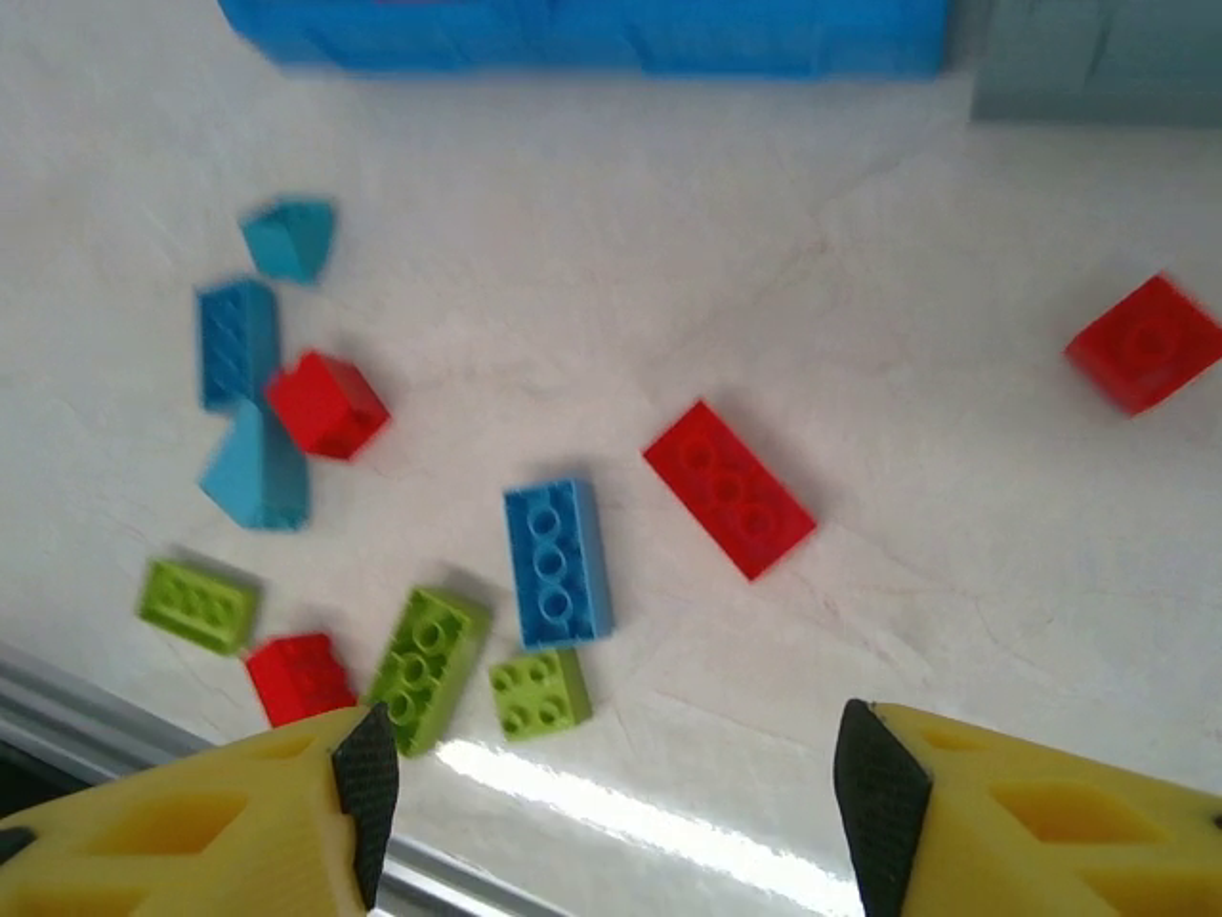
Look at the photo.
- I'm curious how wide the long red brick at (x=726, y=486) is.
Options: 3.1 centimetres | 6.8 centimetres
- 3.1 centimetres
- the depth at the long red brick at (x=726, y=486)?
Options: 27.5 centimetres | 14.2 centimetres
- 27.5 centimetres
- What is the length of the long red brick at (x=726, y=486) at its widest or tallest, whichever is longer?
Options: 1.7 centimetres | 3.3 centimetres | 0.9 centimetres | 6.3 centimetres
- 6.3 centimetres
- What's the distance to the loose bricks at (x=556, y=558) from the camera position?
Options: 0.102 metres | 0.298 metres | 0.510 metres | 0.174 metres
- 0.298 metres
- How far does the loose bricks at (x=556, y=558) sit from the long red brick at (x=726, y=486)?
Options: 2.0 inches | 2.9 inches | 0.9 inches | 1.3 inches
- 2.9 inches
